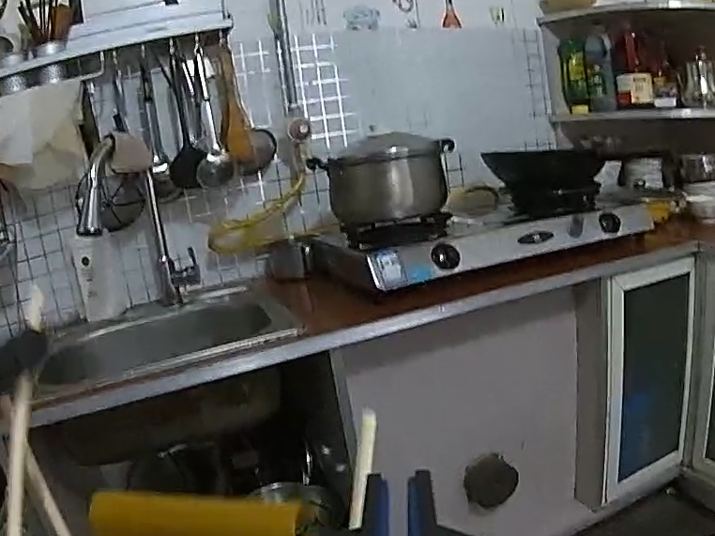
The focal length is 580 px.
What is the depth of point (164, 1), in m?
1.162
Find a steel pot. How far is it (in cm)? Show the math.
Pixel: (389, 176)
Opposite edges: (378, 133), (389, 221)
Apparent span = sqrt((389 - 378)^2 + (221 - 133)^2) = 89 px
Actual span: about 18.2 cm
Distance = focal length * actual span / apparent span = 580 * 18.2 / 89 = 118.6 cm
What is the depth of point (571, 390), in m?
1.281
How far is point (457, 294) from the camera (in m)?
1.025
